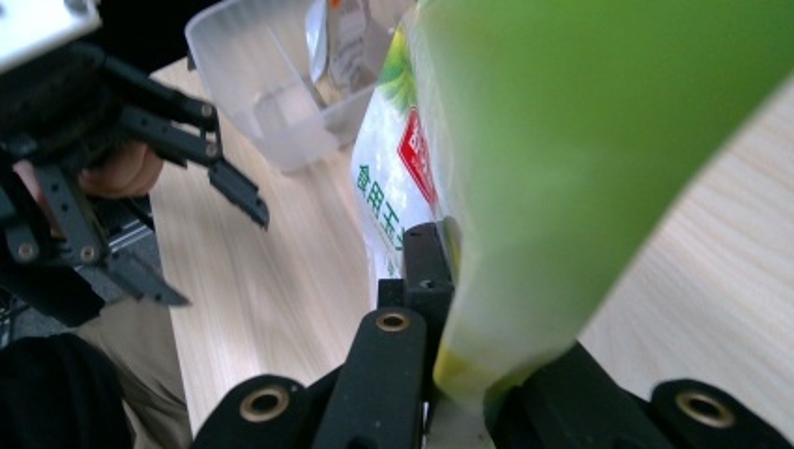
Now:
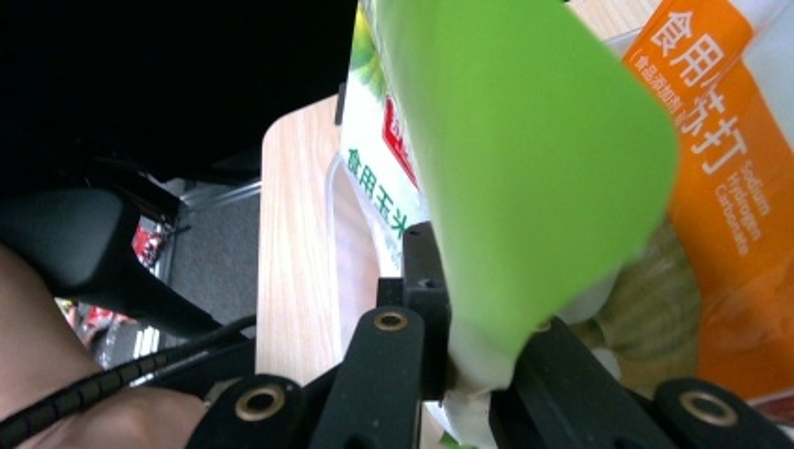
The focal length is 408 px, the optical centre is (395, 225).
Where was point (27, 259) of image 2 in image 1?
out of view
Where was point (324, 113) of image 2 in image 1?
[180, 68]
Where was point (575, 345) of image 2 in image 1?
on the gripper
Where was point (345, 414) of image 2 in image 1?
on the gripper
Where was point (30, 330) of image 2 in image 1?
out of view
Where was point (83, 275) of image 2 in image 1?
out of view
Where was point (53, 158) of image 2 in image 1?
out of view
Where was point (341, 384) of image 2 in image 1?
on the gripper
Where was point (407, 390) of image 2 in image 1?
on the gripper
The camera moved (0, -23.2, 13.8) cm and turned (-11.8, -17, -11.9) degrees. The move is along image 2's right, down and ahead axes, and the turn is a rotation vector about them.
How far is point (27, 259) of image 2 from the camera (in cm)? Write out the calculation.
In image 1: out of view, so can't triangulate
Depth by eye ~ 30.4 cm
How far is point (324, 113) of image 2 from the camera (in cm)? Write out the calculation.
In image 1: (180, 68)
Lens distortion: small
Without the rotation = (180, 68) rotated by (11.8, 17, 11.9) degrees = (346, -48)
Parallax in y = -48 - 113 = -161 px
Pixels from centre = -48 - 225 = -273 px
Depth = (focal length * move down - pixels from centre * move ahead) / parallax = (408 * (-23.2) - (-273) * 13.8) / (-161) = (-9465.6 - (-3767.4)) / (-161) = -5698.2 / (-161) = 35.4 cm
